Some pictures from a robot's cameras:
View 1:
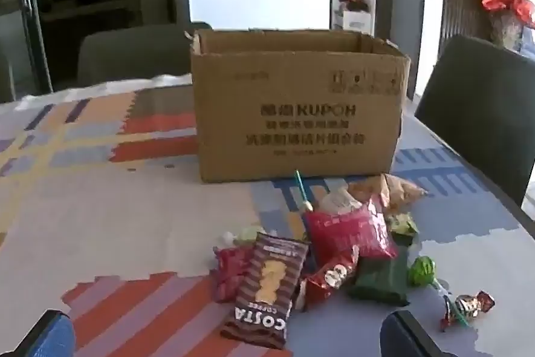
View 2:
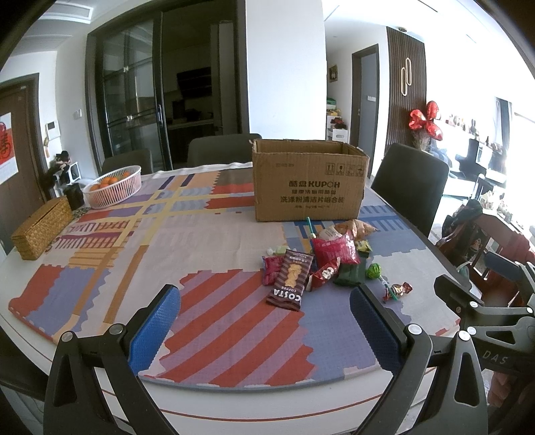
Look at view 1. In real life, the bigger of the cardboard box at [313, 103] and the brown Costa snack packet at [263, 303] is the cardboard box.
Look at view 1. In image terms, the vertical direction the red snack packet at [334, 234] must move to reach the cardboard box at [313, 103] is up.
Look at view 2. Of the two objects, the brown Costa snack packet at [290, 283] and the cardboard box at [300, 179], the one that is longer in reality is the cardboard box.
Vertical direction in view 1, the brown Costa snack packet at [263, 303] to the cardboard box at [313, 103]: up.
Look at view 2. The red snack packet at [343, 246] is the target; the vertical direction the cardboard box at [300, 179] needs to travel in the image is down.
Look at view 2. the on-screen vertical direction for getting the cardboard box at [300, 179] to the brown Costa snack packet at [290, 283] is down
